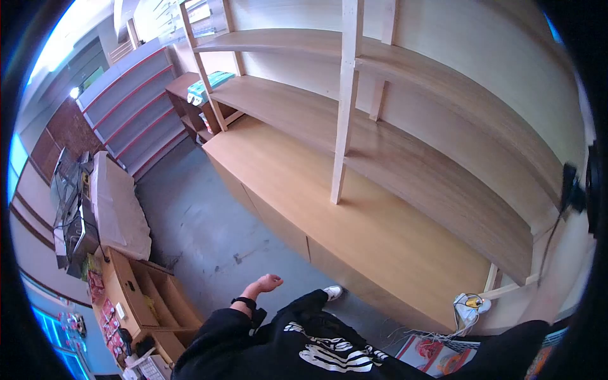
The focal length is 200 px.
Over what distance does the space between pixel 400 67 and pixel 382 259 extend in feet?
2.40

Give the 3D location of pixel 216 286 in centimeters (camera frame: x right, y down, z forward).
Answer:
(-78.5, 85.9, 144.7)

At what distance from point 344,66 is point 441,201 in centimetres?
50.7

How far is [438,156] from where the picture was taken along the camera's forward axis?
25.13 inches

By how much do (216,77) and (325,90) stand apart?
930mm

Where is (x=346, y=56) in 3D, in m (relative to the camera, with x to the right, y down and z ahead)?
(0.097, -0.308, 0.365)

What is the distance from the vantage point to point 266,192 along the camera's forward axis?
1.01m

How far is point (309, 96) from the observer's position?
95.2cm

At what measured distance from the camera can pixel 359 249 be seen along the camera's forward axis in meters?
0.79

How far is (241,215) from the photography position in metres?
1.96

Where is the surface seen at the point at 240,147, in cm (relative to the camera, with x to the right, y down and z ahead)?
(-43.4, -28.5, 123.2)

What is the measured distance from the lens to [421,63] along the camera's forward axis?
36.2 centimetres

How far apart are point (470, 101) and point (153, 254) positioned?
2.31m

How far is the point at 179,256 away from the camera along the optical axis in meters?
1.58

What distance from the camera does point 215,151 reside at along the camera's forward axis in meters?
1.25

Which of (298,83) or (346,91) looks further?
(298,83)

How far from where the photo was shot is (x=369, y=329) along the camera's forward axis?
1275 mm

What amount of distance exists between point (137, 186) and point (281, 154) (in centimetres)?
270.9

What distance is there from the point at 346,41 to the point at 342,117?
222 mm

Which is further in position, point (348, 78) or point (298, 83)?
point (298, 83)
